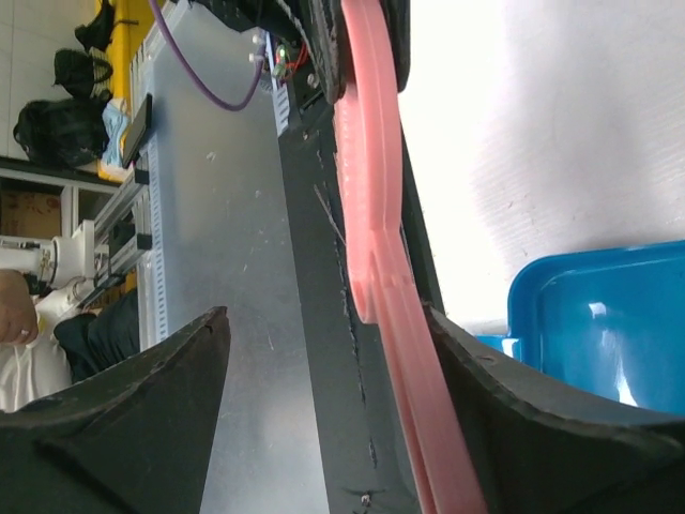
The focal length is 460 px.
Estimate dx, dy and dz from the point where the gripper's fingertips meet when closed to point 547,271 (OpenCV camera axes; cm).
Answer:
(13.2, -1.0, 13.6)

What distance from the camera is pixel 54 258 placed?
921 mm

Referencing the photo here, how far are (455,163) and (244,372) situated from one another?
0.339 m

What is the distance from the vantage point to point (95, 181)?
239.6 centimetres

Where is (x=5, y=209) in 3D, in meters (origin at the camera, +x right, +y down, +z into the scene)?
(-1.786, -0.253, 2.360)

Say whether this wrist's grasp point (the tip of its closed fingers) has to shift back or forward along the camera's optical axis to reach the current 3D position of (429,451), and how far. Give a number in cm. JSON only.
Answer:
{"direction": "back", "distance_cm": 5.7}

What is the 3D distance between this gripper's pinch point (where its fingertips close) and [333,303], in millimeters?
287

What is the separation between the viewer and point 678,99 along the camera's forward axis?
0.832ft

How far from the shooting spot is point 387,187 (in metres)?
0.109

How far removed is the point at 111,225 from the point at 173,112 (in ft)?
0.974

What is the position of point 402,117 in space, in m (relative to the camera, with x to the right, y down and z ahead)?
(0.051, -0.118, 0.393)

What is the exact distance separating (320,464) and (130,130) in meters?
0.730

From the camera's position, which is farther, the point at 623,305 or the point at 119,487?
the point at 623,305

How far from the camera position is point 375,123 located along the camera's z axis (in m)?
0.108

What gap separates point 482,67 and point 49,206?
275.1 cm

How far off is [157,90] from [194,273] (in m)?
0.384

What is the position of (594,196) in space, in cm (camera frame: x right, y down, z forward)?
(14.9, -3.6, 27.9)

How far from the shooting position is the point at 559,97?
0.981ft

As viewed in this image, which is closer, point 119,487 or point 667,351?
point 119,487

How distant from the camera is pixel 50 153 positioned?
2.309 m

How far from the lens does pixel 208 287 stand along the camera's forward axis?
616 mm

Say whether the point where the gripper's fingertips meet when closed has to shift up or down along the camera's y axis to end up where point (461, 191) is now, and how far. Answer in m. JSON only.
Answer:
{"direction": "up", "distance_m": 0.068}

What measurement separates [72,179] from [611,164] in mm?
2645

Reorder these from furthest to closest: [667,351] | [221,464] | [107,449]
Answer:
[221,464] > [667,351] > [107,449]

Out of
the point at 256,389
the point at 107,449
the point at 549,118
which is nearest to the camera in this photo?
the point at 107,449

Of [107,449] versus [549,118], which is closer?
[107,449]

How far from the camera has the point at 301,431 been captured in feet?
1.482
